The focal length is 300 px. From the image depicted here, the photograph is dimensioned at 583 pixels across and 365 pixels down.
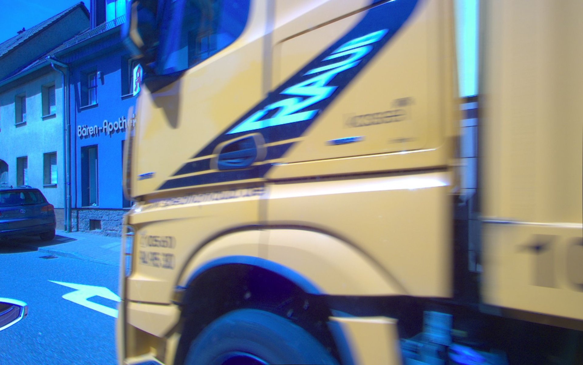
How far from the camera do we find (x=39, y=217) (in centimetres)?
854

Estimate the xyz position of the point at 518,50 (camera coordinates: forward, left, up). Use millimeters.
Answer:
(1213, -922, 537)

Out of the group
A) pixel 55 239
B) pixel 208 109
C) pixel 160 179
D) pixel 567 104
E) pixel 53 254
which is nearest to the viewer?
pixel 567 104

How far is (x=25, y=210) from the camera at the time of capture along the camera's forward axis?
8.12 meters

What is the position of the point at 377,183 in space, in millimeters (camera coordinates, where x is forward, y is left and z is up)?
(1511, -433, 23)

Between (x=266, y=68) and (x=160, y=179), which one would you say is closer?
(x=266, y=68)

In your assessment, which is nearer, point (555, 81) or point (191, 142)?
point (555, 81)

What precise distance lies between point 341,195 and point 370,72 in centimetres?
60

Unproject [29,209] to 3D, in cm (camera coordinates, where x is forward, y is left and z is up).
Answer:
(840, 740, -57)

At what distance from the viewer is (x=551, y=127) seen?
1.15m

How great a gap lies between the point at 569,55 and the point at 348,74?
86cm

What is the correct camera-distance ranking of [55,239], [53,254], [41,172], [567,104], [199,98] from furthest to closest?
1. [41,172]
2. [55,239]
3. [53,254]
4. [199,98]
5. [567,104]

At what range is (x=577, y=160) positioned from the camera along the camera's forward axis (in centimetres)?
109

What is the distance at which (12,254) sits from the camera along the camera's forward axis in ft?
25.1

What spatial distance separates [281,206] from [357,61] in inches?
32.0

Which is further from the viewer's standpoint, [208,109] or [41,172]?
[41,172]

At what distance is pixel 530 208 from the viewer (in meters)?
1.16

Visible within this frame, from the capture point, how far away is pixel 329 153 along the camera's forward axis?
5.30 ft

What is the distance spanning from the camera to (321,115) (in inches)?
51.9

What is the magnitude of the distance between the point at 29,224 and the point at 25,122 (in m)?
7.26

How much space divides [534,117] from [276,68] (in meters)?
1.04

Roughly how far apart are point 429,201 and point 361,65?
0.67m

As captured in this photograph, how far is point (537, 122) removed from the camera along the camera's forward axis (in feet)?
3.86
